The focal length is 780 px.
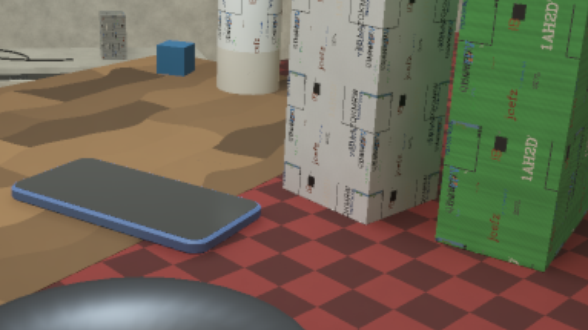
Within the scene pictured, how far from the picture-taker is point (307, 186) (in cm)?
49.2

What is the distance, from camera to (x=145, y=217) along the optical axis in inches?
17.22

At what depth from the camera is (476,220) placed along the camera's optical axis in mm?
427

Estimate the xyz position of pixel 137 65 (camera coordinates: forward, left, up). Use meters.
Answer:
(0.818, 0.164, 0.104)

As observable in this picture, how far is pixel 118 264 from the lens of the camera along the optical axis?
15.81 inches

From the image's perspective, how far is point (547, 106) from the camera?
39.0 cm

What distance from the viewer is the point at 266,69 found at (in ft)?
2.38

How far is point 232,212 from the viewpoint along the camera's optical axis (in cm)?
44.9

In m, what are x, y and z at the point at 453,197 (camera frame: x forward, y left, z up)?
(0.431, -0.088, -0.018)

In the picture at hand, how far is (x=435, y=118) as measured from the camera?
1.575 ft

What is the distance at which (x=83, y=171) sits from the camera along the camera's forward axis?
49.9 cm
